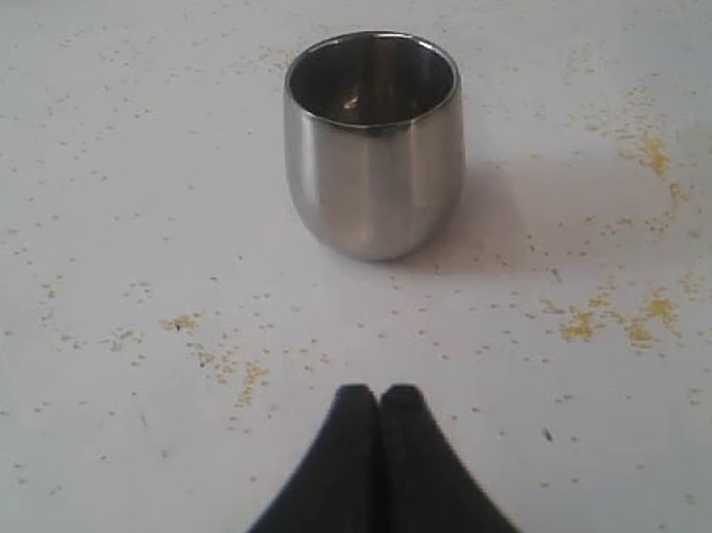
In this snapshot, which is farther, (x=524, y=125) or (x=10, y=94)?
(x=10, y=94)

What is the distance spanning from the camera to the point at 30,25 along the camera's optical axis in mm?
496

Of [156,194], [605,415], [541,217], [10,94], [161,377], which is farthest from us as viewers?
[10,94]

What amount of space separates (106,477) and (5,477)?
0.035 meters

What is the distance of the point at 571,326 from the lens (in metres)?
0.297

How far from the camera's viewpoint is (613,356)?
0.286 metres

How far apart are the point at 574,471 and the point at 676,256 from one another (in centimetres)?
11.7

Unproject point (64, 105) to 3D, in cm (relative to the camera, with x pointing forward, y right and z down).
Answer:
(42.6, -16.1, -8.9)

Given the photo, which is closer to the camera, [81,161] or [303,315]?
[303,315]

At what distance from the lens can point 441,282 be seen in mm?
315

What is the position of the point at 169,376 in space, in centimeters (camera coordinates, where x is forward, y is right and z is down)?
(28.9, -7.0, 4.1)

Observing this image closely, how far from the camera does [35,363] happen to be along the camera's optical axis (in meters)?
0.298

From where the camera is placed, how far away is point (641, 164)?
36.4 cm

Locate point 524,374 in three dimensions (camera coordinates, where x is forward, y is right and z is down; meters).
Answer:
(0.282, 0.062, 0.040)

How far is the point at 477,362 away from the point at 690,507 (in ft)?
0.274

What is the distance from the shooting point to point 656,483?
0.250m

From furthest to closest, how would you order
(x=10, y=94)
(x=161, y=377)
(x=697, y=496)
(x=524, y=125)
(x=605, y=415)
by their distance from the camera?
1. (x=10, y=94)
2. (x=524, y=125)
3. (x=161, y=377)
4. (x=605, y=415)
5. (x=697, y=496)

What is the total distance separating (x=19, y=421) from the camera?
0.280m

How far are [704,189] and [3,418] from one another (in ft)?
1.009

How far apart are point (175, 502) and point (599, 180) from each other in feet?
0.765

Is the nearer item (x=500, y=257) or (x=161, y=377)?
(x=161, y=377)

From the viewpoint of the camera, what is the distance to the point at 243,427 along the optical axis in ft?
0.892

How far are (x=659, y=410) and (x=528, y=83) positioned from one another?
0.211 metres
